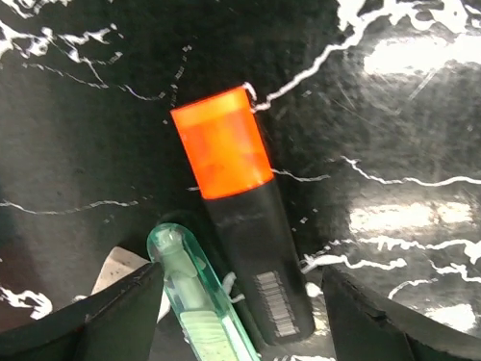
The segment joining the orange highlighter at 243,229 and the translucent green highlighter at 207,315 has a length of 1.6 inches.
From the image, the width of the orange highlighter at 243,229 is estimated at 1.0 inches.
